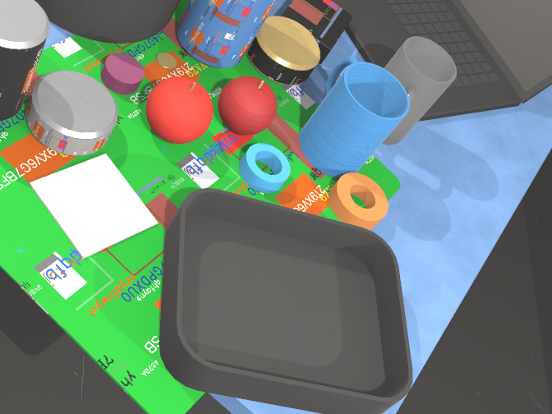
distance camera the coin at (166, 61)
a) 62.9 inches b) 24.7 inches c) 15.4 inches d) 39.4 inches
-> d)
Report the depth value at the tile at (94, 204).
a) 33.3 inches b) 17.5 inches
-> a)
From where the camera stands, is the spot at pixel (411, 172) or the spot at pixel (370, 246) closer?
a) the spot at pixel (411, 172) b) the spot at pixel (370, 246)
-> b)
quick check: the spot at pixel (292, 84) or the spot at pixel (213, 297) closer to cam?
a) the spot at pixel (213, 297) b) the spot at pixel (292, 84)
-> a)
